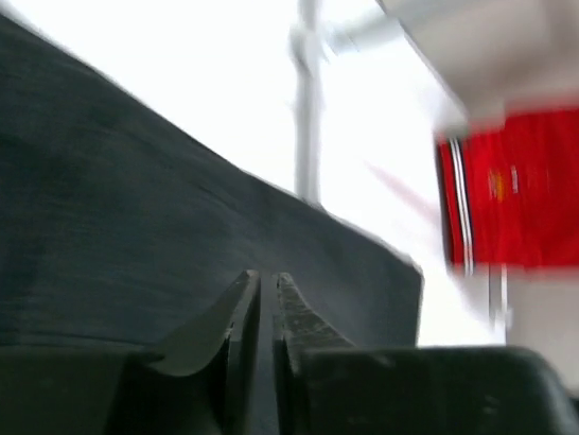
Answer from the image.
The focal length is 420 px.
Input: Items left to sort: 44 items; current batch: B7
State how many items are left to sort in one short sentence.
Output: There are 44 items left to sort.
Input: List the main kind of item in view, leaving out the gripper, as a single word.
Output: Fabric
Input: Depth estimate for pixel 573,369, please. (Unit: mm) Just the number.
Output: 713
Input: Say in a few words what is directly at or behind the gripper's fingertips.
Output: Dark cloth
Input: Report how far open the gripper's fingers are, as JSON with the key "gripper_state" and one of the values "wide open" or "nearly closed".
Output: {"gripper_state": "nearly closed"}
